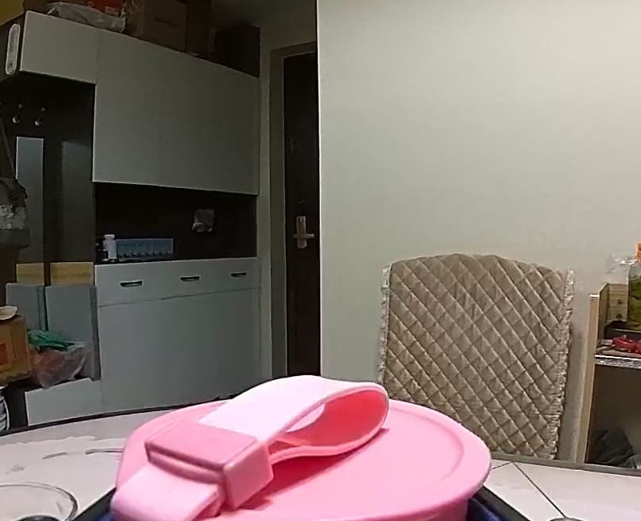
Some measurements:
The depth of point column 72, row 12 is 2.19 m.
The scene depth at point column 245, row 337 is 3.22 m.
Point column 345, row 32 lies at roughly 1.52 m from the camera.
Between point column 299, row 201 and point column 412, row 338, the more distant from the lens is point column 299, row 201.
Seen from the camera, point column 204, row 107 lies at a depth of 2.95 m.
The actual distance between point column 204, row 107 and point column 245, row 337 is close to 1.26 m.
